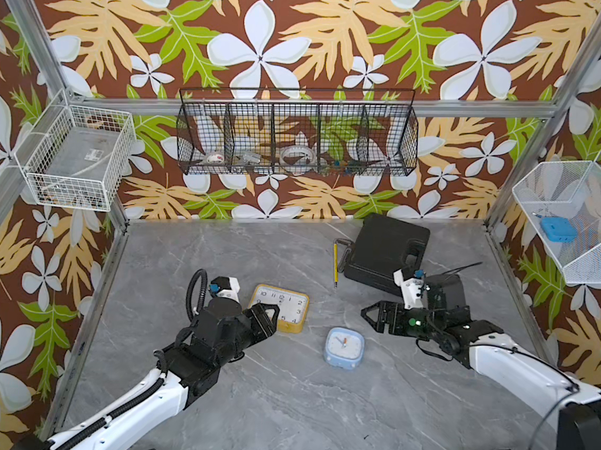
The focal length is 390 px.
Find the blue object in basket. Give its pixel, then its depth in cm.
(561, 230), 84.5 cm
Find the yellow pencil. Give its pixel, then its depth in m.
(336, 251), 1.150 m
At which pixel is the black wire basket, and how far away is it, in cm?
(343, 132), 98.2 cm
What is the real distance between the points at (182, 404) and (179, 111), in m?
0.662
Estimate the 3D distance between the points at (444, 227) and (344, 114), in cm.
52.0
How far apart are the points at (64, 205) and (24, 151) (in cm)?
13.1
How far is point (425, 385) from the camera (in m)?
0.902
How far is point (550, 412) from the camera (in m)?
0.432
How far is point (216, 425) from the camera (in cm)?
84.7
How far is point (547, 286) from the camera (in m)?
1.009
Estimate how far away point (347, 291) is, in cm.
106.8
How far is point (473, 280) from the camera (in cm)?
108.9
